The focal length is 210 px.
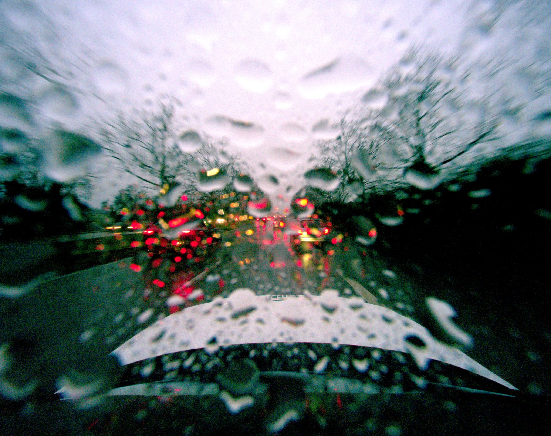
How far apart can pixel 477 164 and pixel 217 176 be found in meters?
26.8

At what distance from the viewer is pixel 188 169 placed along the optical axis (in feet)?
54.4

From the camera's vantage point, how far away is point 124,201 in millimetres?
51912

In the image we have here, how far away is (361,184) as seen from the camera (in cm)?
2529

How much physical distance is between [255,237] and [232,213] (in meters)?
11.3

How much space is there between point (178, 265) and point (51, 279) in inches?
117

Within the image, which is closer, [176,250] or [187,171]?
[176,250]

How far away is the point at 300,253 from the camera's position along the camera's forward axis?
9229mm

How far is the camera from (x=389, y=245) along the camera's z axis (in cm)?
1026

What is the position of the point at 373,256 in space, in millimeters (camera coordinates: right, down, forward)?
(3539, 1469, 7726)

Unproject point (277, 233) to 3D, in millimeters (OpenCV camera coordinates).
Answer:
(-228, 2042, 24996)

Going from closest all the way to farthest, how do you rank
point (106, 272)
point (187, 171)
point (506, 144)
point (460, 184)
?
point (106, 272), point (506, 144), point (460, 184), point (187, 171)

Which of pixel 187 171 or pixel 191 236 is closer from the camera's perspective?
pixel 191 236

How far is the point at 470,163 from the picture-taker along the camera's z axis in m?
11.5

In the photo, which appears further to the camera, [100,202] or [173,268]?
[100,202]

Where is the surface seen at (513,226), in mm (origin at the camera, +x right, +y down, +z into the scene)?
(8394, 339, 7383)

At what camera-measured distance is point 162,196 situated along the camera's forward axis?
17634 millimetres

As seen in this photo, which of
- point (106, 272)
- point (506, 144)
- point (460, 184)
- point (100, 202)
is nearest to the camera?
point (106, 272)

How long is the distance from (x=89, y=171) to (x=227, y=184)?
19216mm

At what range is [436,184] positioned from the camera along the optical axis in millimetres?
11688

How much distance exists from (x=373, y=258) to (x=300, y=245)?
126 inches

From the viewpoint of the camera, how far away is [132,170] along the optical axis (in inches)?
649

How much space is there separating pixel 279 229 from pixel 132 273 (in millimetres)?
19184
